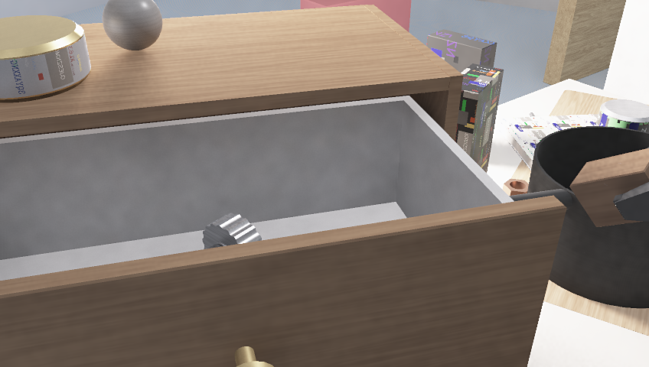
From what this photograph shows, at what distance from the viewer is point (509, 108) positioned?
1075mm

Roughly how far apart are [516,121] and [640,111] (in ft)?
0.779

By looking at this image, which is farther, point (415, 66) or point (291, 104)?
point (415, 66)

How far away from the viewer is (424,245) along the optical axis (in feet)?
1.002

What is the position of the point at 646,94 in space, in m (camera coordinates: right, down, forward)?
(0.657, -0.182, 1.257)

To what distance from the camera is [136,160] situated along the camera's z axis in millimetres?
457

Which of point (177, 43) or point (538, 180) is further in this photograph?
point (538, 180)

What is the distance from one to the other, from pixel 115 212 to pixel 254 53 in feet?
0.534

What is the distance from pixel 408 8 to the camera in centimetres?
209.2

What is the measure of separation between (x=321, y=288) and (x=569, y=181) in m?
0.575

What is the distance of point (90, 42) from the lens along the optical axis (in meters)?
0.502

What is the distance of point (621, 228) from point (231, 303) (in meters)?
0.451

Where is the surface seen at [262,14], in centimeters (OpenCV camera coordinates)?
(-5.8, -15.8, 57.5)

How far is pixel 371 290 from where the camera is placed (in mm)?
311

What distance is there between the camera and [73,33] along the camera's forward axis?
410 mm

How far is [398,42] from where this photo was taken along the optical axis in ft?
1.660

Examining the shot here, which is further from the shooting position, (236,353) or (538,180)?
(538,180)
